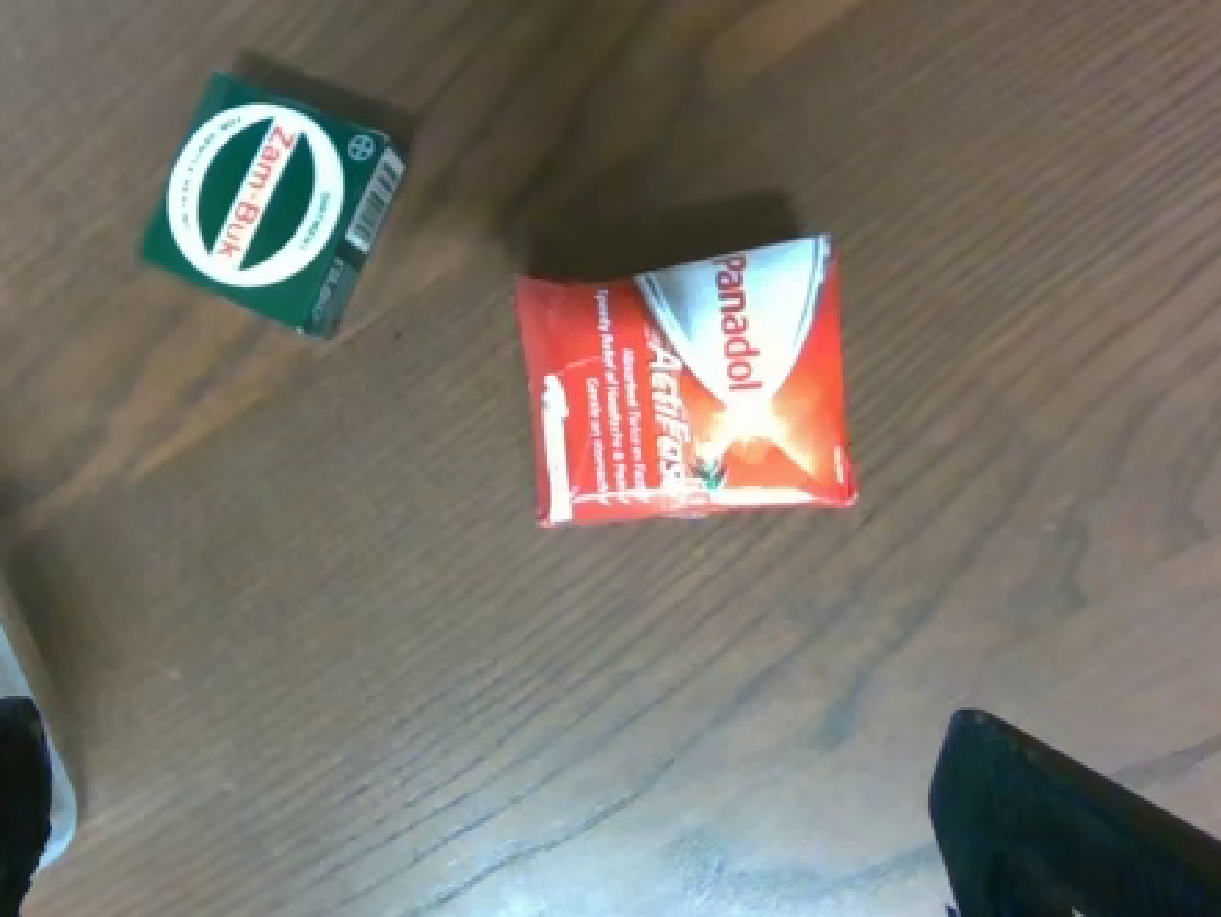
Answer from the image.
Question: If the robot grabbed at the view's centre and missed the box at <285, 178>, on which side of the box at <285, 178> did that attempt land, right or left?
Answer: right

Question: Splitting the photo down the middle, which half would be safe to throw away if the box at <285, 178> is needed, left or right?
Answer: right

